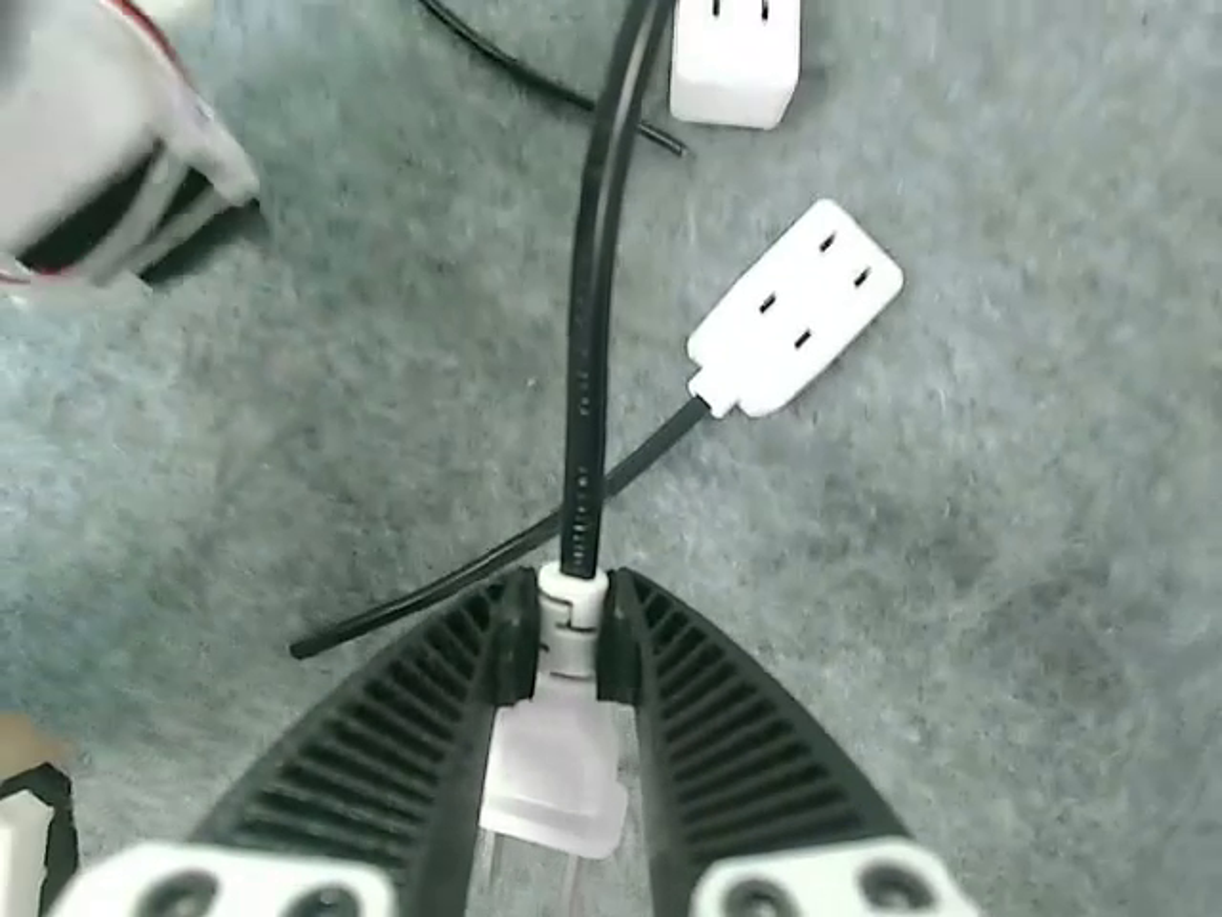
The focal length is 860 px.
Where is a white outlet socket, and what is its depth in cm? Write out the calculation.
Pixel: (799, 306)
Edge pixels: (705, 400), (867, 237)
Apparent size = sqrt((867 - 705)**2 + (400 - 237)**2) = 230 px
Physical size ~ 5.9 cm
Distance from the camera = focal length * physical size / apparent size = 860 * 5.9 / 230 = 22.1 cm
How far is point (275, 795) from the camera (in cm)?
8.4
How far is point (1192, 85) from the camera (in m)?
0.239
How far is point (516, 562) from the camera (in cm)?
24.2
